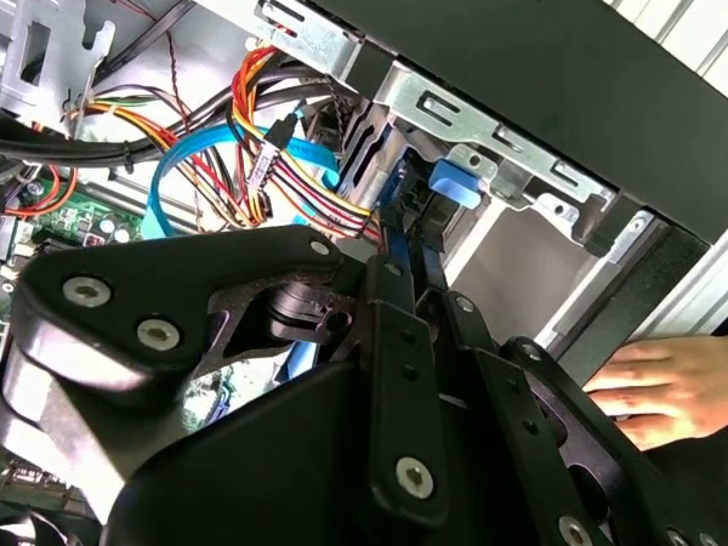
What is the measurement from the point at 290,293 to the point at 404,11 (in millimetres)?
74

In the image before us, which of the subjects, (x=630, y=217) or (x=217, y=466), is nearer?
(x=217, y=466)

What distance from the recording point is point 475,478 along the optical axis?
0.254ft

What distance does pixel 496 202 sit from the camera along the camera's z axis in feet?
0.536

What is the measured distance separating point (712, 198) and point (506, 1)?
9.3 centimetres

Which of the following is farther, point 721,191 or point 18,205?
point 18,205

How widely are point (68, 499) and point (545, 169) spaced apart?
0.416m

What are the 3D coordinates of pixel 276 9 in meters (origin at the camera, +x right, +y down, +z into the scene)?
(-0.021, -0.065, 0.117)

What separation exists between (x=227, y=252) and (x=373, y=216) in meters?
0.076

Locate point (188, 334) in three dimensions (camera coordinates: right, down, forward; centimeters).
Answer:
(-2.6, 0.9, 7.2)

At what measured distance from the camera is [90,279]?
72 millimetres

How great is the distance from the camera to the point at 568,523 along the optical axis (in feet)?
0.221

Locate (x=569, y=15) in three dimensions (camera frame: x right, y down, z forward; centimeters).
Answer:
(5.2, -6.6, 12.0)

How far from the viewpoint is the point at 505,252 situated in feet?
0.856

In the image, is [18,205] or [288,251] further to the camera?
[18,205]

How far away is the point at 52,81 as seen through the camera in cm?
21.7

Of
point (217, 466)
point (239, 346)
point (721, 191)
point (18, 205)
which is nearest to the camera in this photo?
point (217, 466)

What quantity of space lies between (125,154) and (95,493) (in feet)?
0.675

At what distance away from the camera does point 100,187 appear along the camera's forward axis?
295 mm

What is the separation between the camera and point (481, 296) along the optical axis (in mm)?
268

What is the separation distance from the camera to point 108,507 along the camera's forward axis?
0.064m

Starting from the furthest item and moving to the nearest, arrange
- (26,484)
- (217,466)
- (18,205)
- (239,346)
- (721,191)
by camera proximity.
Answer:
(26,484) > (18,205) > (721,191) > (239,346) > (217,466)

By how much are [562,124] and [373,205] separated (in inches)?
2.53
